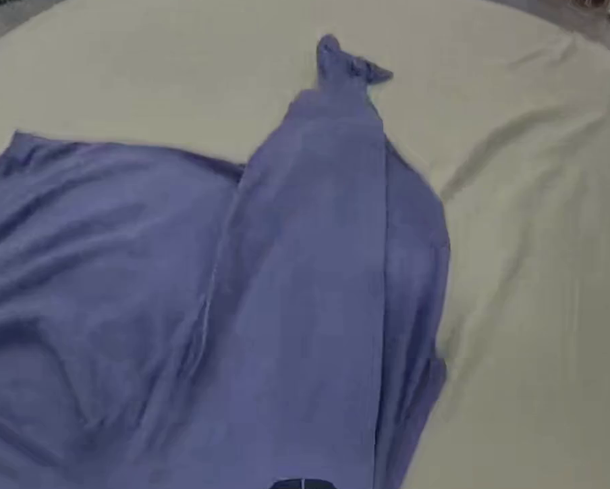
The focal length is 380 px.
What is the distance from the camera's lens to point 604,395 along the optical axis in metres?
0.223

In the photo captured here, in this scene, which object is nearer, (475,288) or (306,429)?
(306,429)

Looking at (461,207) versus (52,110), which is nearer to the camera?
(461,207)

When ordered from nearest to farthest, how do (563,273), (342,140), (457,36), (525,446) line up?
(525,446) → (563,273) → (342,140) → (457,36)

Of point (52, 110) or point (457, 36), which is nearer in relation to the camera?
point (52, 110)

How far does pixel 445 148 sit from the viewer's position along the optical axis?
0.399m

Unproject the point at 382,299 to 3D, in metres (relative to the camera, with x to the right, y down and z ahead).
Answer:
(0.056, 0.038, 0.269)

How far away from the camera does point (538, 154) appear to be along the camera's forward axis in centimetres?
41.2

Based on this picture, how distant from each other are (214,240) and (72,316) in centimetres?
13.0

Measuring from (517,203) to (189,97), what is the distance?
404mm

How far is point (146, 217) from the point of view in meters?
0.324

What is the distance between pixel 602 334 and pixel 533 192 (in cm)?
16.7

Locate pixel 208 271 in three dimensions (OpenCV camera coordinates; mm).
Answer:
(-74, 19, 287)

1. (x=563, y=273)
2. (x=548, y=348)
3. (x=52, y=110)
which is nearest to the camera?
(x=548, y=348)

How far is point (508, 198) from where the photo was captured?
13.95 inches

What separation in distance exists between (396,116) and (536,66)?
0.426 m

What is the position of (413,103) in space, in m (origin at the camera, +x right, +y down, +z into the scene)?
(0.136, -0.183, 0.461)

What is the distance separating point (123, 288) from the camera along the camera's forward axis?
0.279 metres

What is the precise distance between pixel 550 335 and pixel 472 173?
0.186 m

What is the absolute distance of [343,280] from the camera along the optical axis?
0.278 meters

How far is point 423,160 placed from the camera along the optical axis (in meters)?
0.384

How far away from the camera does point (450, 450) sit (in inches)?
8.11

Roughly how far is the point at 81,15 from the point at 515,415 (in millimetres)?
1270
